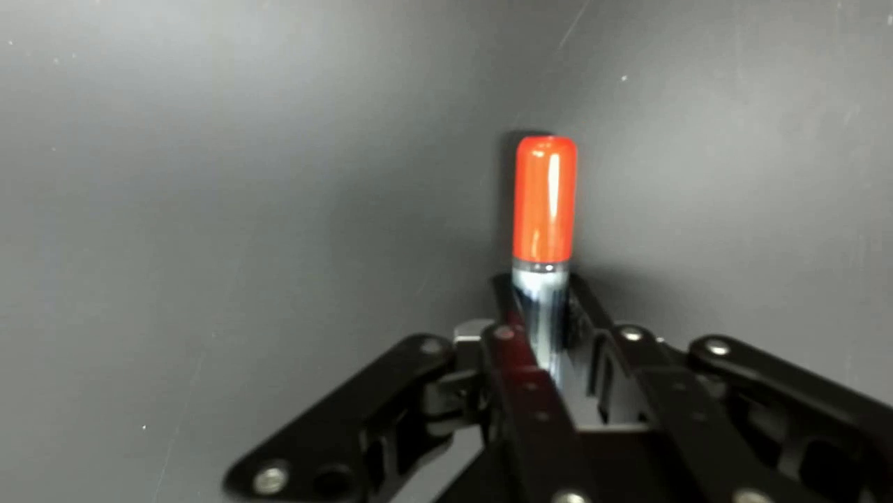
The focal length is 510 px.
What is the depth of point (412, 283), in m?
0.179
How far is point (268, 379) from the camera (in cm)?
19.2
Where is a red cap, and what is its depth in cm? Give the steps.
Position in the image: (547, 152)
Opposite edges: (542, 262), (547, 136)
Size in the image = √((547 - 542)² + (262 - 136)²) = 126 px
Physical size ≈ 3.7 cm
Depth = focal length · physical size / size in the image = 510 · 3.7 / 126 = 15.0 cm
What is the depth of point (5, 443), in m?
0.206
